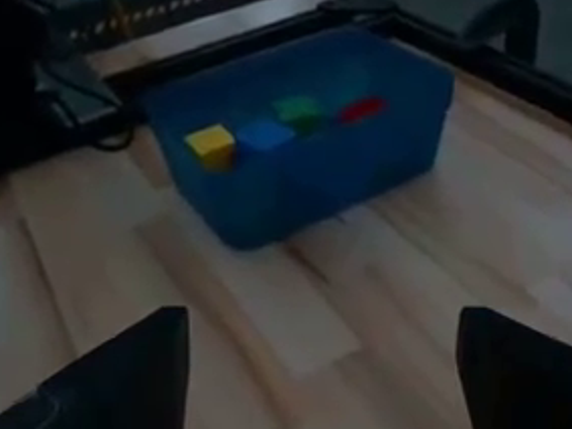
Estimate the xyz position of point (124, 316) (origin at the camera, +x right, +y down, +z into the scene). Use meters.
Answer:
(-0.095, 0.060, 0.383)

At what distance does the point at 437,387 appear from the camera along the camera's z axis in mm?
325

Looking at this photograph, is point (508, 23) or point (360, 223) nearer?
point (360, 223)

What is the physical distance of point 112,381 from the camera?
7.5 cm

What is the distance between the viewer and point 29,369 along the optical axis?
357 millimetres

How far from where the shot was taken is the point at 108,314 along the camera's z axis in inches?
15.20

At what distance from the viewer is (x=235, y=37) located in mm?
652

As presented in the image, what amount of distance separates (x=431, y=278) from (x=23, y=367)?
0.776ft

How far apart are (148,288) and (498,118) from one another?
299mm

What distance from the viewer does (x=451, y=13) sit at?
2.747m

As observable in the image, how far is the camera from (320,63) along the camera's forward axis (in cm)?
51.4

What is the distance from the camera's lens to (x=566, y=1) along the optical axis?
8.895 ft

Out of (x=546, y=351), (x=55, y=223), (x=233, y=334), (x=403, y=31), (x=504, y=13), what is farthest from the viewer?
(x=403, y=31)

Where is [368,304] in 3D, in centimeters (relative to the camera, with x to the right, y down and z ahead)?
(4.6, 5.1, 37.3)

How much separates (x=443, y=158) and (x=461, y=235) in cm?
8.6

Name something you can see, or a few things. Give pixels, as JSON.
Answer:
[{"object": "blue bin", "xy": [310, 136]}]

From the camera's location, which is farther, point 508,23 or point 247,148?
point 508,23

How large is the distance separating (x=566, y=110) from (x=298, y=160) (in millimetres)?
233
